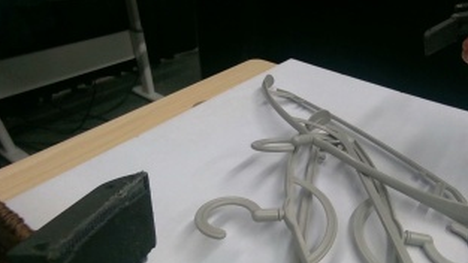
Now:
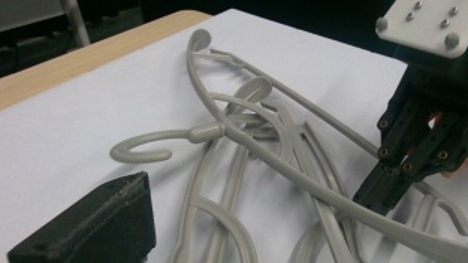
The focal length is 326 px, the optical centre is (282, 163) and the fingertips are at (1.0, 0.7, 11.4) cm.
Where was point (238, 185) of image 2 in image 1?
[313, 174]
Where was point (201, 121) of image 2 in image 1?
[282, 137]
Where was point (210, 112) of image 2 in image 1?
[295, 129]
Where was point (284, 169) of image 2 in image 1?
[352, 162]
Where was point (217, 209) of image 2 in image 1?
[306, 184]
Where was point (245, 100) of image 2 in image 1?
[316, 123]
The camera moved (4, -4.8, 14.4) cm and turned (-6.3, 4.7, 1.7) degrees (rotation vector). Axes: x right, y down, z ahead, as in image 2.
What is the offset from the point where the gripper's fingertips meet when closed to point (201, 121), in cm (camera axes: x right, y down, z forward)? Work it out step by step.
Same point in image 1: (282, 137)
Lens distortion: small
Without the rotation = (282, 137) rotated by (6.3, -4.7, -1.7) degrees = (254, 101)
Shift in x = 254 - 201 = 53 px
Pixels from centre = 254 - 282 = -28 px
Depth = (focal length * move right - pixels from centre * move ahead) / shift = (326 * 4 - (-28) * 14.4) / 53 = (1304 - (-403.2)) / 53 = 1707.2 / 53 = 32.2 cm
Right of the camera = (x - centre x) * depth / focal length = (201 - 282) * 32.2 / 326 = -8.0 cm
Down from the camera = (y - centre y) * depth / focal length = (121 - 163) * 32.2 / 326 = -4.1 cm
Offset = (right, down, depth) - fingertips = (-8.0, -4.1, 32.2) - (1.0, 0.7, 11.4) = (-9.0, -4.8, 20.8) cm
Between the fingers? no
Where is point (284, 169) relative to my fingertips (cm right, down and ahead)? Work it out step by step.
Same point in image 1: (352, 162)
Lens distortion: small
Without the rotation = (352, 162) rotated by (6.3, -4.7, -1.7) degrees = (324, 125)
Shift in y = 125 - 169 = -44 px
Pixels from centre = 125 - 163 = -38 px
Depth = (focal length * move down - pixels from centre * move ahead) / shift = (326 * (-4.8) - (-38) * 14.4) / (-44) = (-1564.8 - (-547.2)) / (-44) = -1017.6 / (-44) = 23.1 cm
Right of the camera = (x - centre x) * depth / focal length = (284 - 282) * 23.1 / 326 = 0.1 cm
Down from the camera = (y - centre y) * depth / focal length = (169 - 163) * 23.1 / 326 = 0.4 cm
Offset = (right, down, depth) - fingertips = (0.1, 0.4, 23.1) - (1.0, 0.7, 11.4) = (-0.9, -0.3, 11.7) cm
Between the fingers? no
